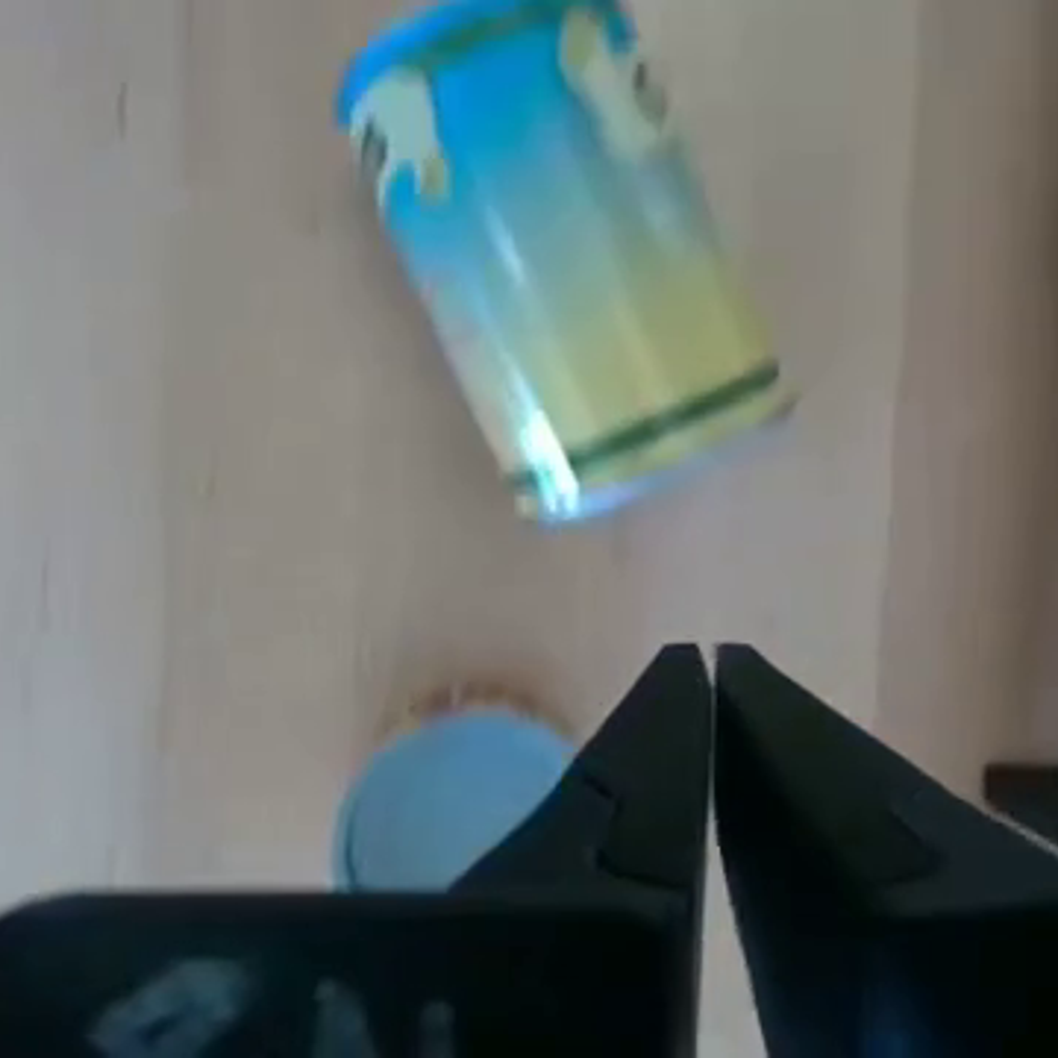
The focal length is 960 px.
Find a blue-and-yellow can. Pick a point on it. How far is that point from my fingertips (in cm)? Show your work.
Where the fingertips would meet: at (693, 684), depth ~ 10.9 cm
Blue-and-yellow can: at (556, 265), depth ~ 18.1 cm
Ahead = object depth - fingertip depth = 18.1 - 10.9 = 7.2 cm
Right of the fingertips ~ -1.9 cm
Down from the fingertips ~ -6.7 cm
Total distance = sqrt(ahead**2 + right**2 + down**2) = sqrt(7.2**2 + (-1.9)**2 + (-6.7)**2) = 10.0 cm
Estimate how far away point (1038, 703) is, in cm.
26.8
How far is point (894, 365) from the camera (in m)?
0.258
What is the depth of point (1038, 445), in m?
0.265
